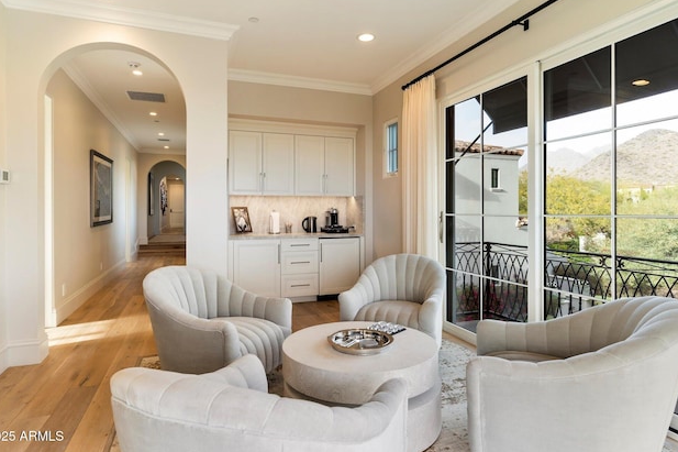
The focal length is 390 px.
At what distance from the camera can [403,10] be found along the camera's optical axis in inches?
130

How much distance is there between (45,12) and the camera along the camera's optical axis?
10.2 ft

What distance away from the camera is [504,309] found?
10.9ft

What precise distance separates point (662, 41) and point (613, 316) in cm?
153

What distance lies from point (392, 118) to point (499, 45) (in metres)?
1.80

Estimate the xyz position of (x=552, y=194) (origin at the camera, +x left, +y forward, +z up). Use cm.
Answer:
(-153, 283, 23)

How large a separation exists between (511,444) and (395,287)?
205 cm

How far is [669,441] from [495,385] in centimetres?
140

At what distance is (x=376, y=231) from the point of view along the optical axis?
5.34 meters

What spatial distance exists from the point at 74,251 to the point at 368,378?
15.0 feet

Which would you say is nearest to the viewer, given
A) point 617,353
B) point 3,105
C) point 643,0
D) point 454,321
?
point 617,353

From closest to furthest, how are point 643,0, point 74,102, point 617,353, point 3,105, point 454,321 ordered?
point 617,353 → point 643,0 → point 3,105 → point 454,321 → point 74,102

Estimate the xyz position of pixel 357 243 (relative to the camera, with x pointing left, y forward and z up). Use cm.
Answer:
(-26, 544, -24)

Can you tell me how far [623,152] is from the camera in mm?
2317

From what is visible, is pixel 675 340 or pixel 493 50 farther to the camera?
pixel 493 50

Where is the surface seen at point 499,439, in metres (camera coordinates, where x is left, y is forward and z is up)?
(-0.60, 1.48, -0.80)

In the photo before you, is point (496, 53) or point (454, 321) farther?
point (454, 321)

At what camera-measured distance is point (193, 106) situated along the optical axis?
3.47m

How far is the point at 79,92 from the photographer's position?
5009mm

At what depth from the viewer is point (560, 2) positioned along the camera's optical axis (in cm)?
260

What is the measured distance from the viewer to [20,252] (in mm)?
3063

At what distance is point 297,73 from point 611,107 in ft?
11.2

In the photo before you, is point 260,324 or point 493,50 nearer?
point 260,324
